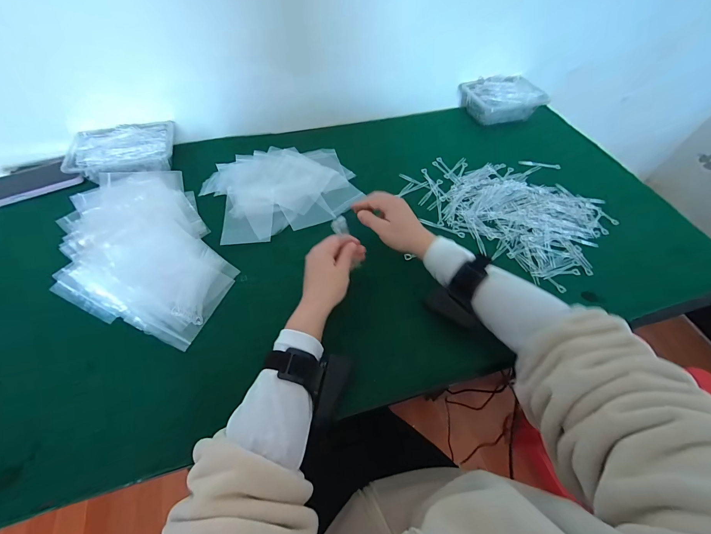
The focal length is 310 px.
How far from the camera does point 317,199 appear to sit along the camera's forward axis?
22.56 inches

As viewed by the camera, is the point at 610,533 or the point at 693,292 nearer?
the point at 610,533

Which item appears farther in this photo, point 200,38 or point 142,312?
point 200,38

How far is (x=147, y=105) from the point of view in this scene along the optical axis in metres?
0.731

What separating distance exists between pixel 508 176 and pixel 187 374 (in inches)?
26.07

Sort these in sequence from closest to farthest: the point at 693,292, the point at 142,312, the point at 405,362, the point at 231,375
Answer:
1. the point at 142,312
2. the point at 231,375
3. the point at 405,362
4. the point at 693,292

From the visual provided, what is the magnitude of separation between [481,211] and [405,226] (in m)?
0.206

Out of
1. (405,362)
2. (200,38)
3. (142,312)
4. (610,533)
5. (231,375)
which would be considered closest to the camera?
(610,533)

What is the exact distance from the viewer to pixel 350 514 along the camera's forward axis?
39.3 cm

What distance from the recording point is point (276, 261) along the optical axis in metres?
0.511

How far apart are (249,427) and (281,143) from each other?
553 millimetres

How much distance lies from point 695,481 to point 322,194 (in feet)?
1.790

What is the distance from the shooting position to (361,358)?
511mm

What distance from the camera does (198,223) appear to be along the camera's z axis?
50.3 centimetres

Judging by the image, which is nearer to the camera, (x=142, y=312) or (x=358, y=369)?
(x=142, y=312)

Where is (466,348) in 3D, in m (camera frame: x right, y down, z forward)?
(0.165, 0.121, 0.452)

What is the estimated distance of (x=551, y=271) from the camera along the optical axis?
19.18 inches

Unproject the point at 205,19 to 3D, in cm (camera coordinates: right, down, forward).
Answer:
(-35.3, -58.5, 72.3)

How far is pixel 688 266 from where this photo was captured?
595mm

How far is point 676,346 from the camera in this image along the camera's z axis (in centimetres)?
122.1

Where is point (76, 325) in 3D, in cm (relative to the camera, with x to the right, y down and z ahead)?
(-50.1, 10.6, 55.1)

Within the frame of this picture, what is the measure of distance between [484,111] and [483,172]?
172mm

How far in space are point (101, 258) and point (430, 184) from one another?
1.778ft
